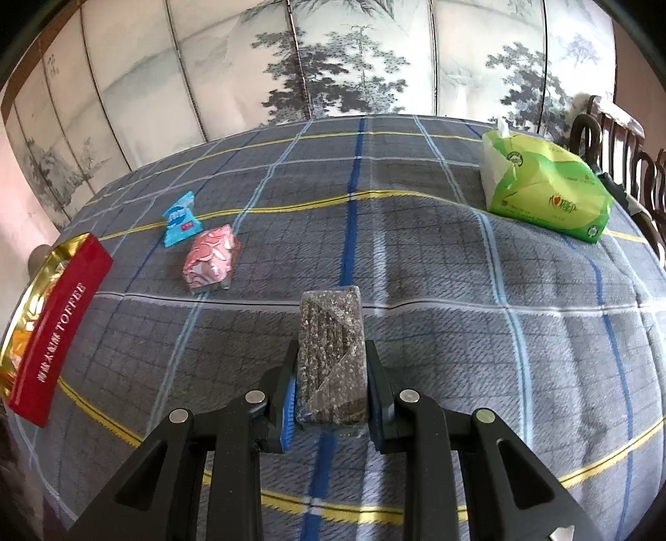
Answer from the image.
Query: depth check: the spot at (430, 315) beyond the spot at (415, 176)?
Options: No | Yes
Result: No
Query: Depth reading at the spot at (512, 363)?
Options: 109 millimetres | 74 millimetres
Result: 109 millimetres
Query: What is the range offset of the spot at (422, 205) behind the spot at (210, 256)?
Options: 26 millimetres | 54 millimetres
Result: 26 millimetres
Query: how about the spot at (127, 278), is it farther than 160 millimetres from the camera
Options: No | Yes
Result: Yes
